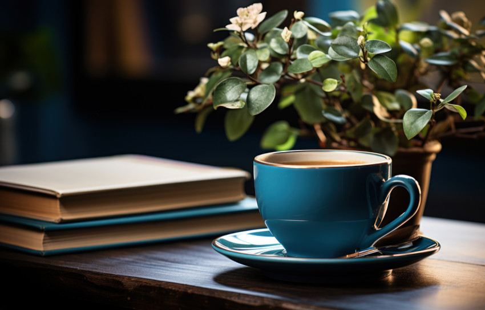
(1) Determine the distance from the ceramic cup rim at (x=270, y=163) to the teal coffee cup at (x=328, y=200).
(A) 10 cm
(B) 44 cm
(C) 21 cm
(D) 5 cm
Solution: D
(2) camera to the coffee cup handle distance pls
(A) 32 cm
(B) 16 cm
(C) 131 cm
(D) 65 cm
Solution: D
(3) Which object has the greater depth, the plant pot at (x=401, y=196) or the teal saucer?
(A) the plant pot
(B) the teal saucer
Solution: A
